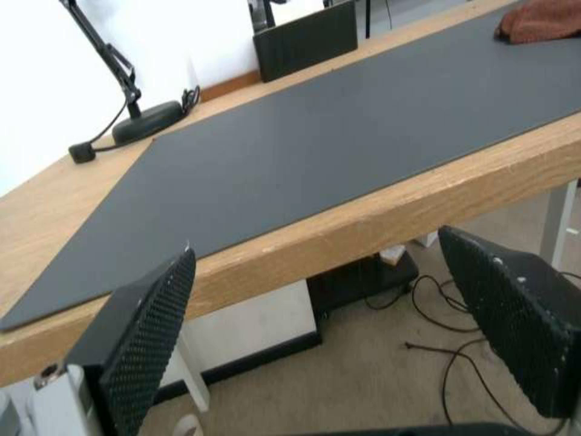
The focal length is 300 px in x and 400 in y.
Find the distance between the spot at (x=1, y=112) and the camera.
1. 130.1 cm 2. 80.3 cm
2
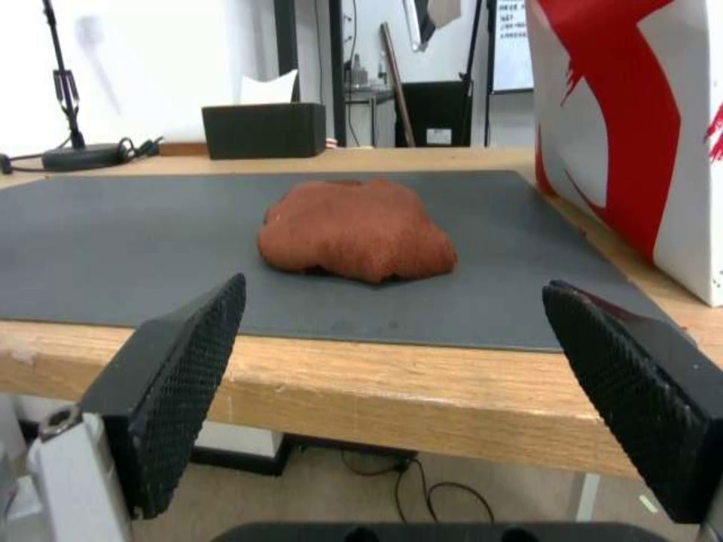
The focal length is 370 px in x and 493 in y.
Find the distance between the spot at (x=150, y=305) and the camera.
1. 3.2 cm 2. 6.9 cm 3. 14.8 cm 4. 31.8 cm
4
